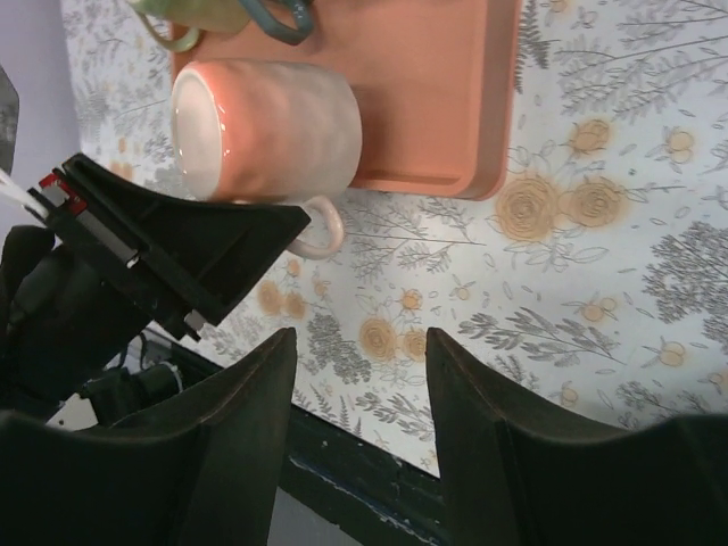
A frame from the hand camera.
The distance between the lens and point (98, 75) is 25 inches.
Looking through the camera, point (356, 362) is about 16 inches away.
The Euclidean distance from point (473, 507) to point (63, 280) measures 8 inches.
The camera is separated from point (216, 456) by 3 inches.
